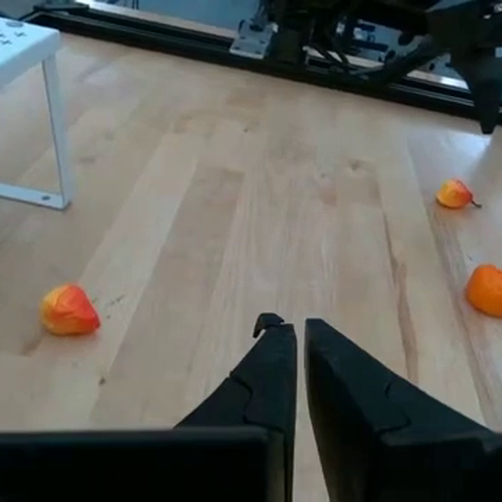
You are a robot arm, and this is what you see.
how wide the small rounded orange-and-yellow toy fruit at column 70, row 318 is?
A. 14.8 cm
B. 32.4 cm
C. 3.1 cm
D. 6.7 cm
C. 3.1 cm

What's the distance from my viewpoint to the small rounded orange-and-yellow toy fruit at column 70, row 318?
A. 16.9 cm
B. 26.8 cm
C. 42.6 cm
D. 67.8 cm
B. 26.8 cm

